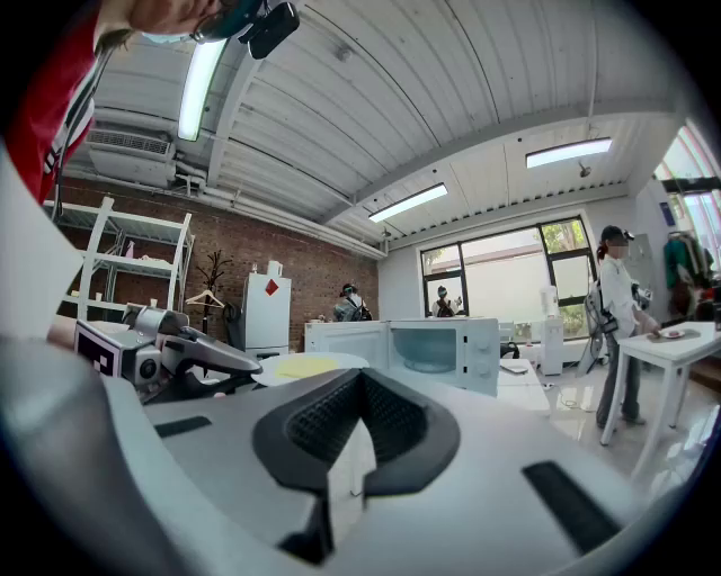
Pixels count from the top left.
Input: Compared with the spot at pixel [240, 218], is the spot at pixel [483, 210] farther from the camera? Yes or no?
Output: yes
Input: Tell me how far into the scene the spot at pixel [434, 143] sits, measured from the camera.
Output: The z-distance from the camera to the spot at pixel [434, 143] is 4.7 ft.
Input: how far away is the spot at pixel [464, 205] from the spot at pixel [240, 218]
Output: The distance from the spot at pixel [240, 218] to the spot at pixel [464, 205] is 11.5 ft.
